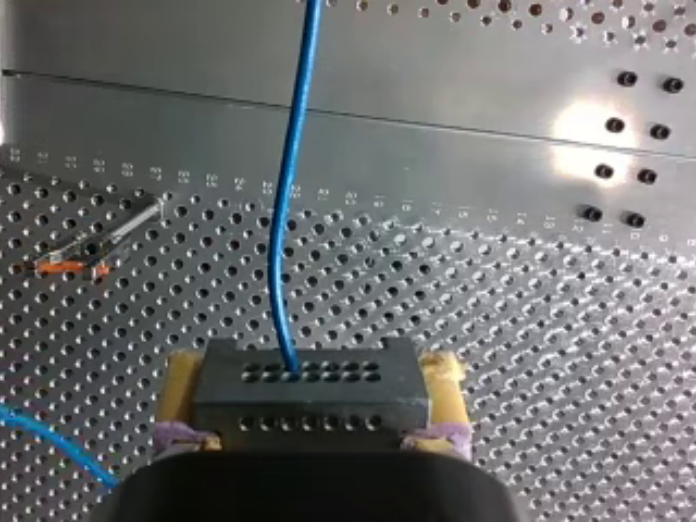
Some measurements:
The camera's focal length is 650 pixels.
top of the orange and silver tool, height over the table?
It reaches 0.164 m.
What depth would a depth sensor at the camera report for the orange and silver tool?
Around 0.329 m.
